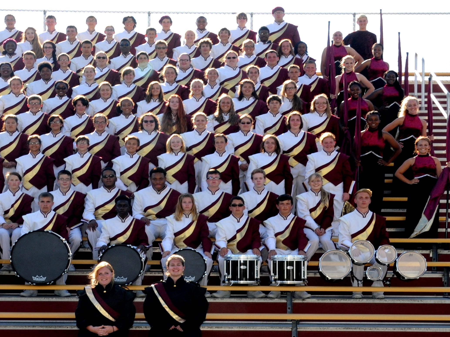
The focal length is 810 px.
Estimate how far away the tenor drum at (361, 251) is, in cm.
787.5
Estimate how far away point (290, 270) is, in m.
7.74
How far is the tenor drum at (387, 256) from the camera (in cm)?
798.4
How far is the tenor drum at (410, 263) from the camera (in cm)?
786.3
